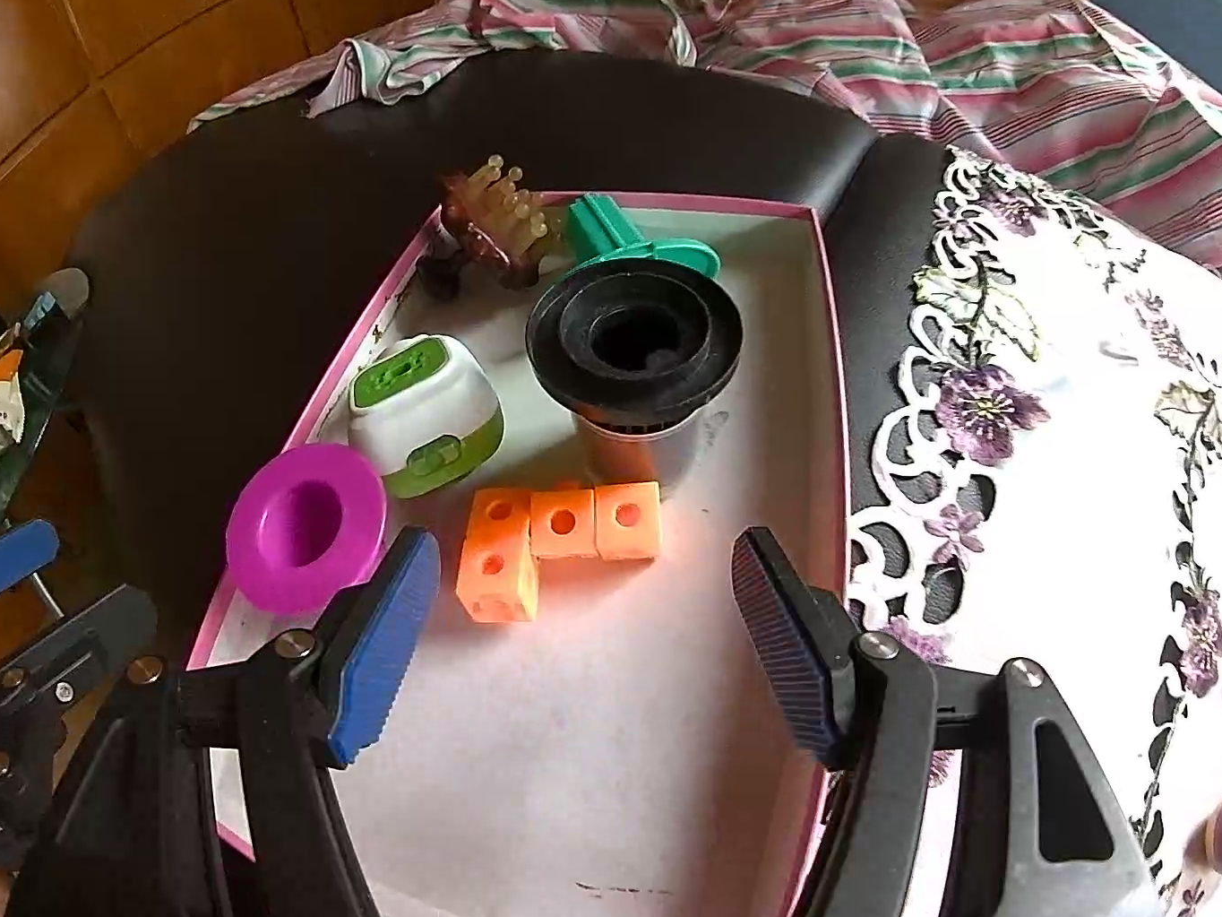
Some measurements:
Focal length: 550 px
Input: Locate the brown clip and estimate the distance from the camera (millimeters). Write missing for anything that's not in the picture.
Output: (494, 226), 225 millimetres
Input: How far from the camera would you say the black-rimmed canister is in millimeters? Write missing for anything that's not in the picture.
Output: 159 millimetres
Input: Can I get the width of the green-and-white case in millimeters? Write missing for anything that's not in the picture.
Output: 45 millimetres
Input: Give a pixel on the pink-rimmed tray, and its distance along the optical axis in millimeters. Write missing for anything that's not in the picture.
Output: (831, 333), 184 millimetres
